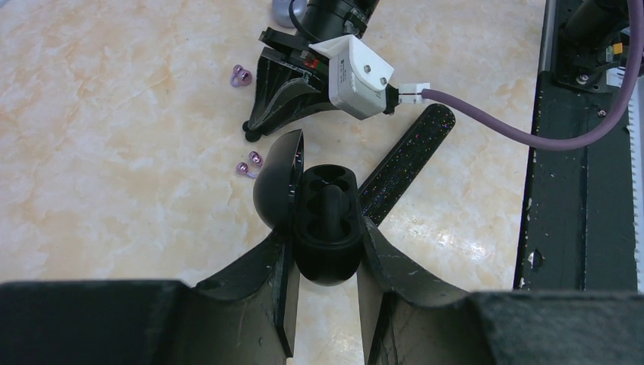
<question>is point 137,201 further away than 14 cm from cam
True or false?</question>
<answer>true</answer>
<question>is point 87,56 behind point 134,173 depth-wise
True or false?</question>
<answer>true</answer>
<question>From where this photo was taken, how far away is point 500,261, in centimeters?</question>
<answer>34.1</answer>
<question>what is distance of point 211,223 to the camera
Measure in centimeters.</question>
<answer>33.5</answer>
<question>With point 286,284 as zero, what's the depth of point 167,87, in centimeters?</question>
<answer>30.6</answer>
